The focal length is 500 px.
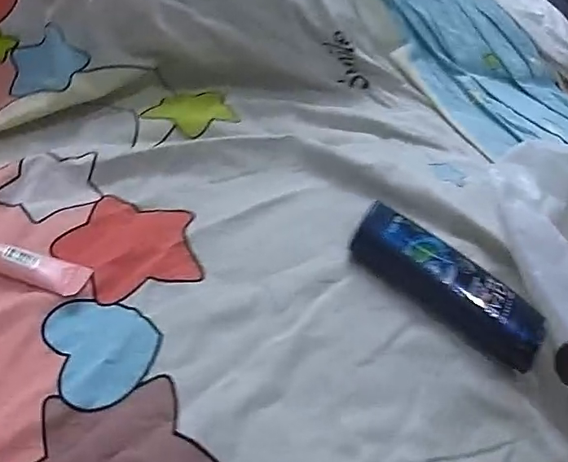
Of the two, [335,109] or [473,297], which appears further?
[335,109]

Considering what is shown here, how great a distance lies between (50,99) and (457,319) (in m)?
0.298

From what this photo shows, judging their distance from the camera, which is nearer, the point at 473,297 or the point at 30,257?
the point at 30,257

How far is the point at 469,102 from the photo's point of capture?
515 millimetres

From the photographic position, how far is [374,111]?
435 mm

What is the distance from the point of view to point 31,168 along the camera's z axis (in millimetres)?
288

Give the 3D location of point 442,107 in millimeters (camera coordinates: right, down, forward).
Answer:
(164, -126, 479)

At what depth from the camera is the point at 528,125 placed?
0.540 meters

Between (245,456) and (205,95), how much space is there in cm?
26.8

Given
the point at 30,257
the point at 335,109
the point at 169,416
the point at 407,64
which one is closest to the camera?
the point at 169,416

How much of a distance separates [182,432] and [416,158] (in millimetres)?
293

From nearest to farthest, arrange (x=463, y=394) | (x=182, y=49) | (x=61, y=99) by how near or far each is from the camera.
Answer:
(x=463, y=394)
(x=61, y=99)
(x=182, y=49)

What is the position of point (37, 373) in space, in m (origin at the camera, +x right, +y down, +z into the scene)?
(-0.114, 0.065, 0.206)

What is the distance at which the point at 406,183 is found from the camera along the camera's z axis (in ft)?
1.162

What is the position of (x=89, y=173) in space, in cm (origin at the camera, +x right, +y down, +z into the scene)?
(-11.9, -3.9, 29.8)

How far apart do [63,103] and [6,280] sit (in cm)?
14.8

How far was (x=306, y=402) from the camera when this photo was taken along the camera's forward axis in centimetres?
23.5

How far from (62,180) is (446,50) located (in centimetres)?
45.4

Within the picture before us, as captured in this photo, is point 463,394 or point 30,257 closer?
point 30,257

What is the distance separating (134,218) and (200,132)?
0.299 feet

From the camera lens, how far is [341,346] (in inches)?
10.28

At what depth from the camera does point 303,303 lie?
0.897ft

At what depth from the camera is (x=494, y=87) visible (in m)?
0.569
